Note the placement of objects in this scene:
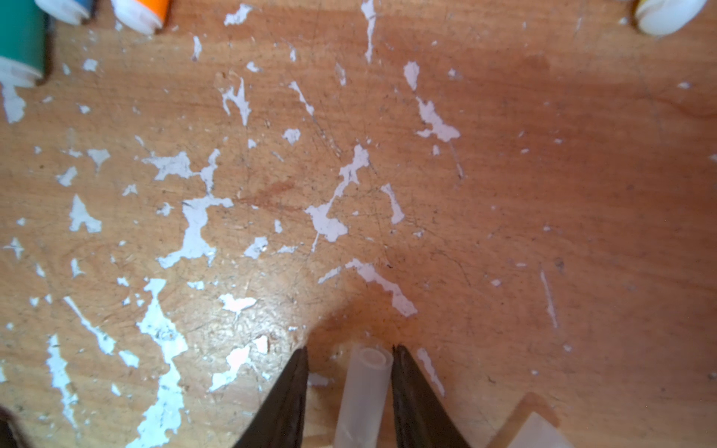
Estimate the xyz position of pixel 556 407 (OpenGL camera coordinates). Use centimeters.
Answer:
(7.8, -6.7, -9.5)

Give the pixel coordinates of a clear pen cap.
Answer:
[364,387]

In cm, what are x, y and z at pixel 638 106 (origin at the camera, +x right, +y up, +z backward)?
(10.7, 3.8, -9.3)

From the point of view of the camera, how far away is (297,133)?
0.099 m

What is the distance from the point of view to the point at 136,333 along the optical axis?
4.07 inches

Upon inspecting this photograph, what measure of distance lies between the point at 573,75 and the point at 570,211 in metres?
0.048

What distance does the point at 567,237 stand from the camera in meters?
0.094

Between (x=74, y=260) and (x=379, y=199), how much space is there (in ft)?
0.423

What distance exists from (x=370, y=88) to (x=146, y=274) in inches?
4.51

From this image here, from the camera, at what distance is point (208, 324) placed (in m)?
0.102

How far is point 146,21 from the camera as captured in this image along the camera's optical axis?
3.71 inches

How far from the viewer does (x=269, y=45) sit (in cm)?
10.0

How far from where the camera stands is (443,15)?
9.6 cm

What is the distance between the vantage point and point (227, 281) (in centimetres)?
10.1

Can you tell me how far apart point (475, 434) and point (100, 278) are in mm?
162
